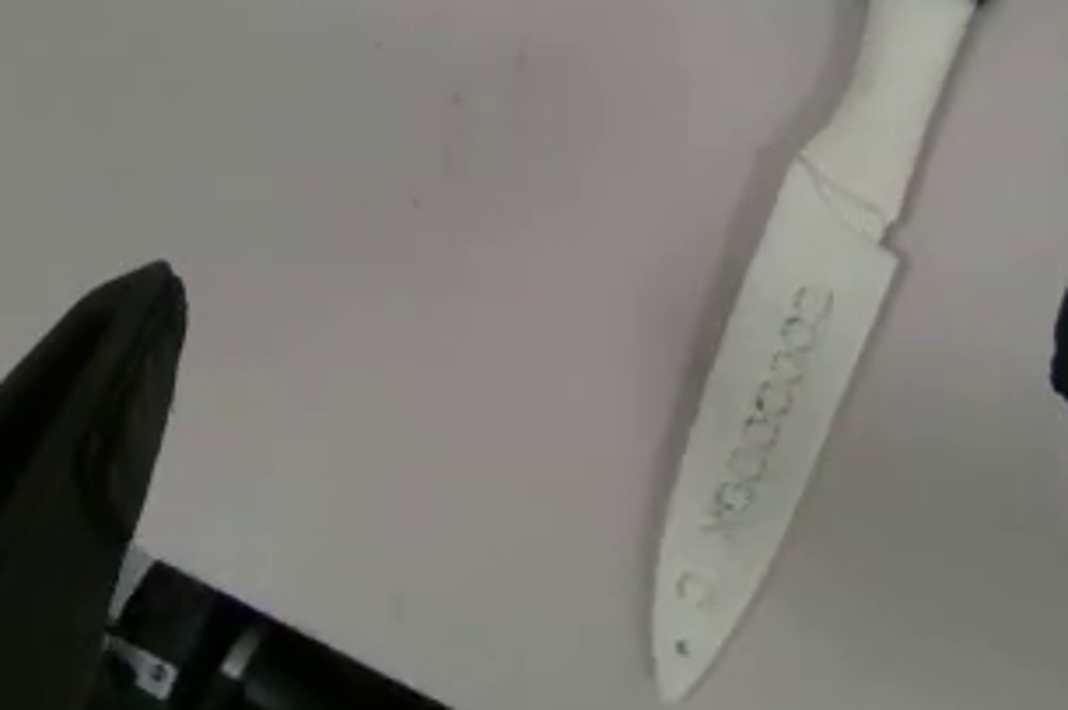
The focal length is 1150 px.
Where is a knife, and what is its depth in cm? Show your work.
Location: (807, 309)
Edge pixels: (783, 192), (885, 230)
Apparent size = sqrt((885 - 783)^2 + (230 - 192)^2) = 109 px
True size ≈ 2.1 cm
Depth = focal length * true size / apparent size = 1150 * 2.1 / 109 = 22.2 cm
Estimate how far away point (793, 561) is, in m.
0.219
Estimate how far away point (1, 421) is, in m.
0.094
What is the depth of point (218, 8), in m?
0.232
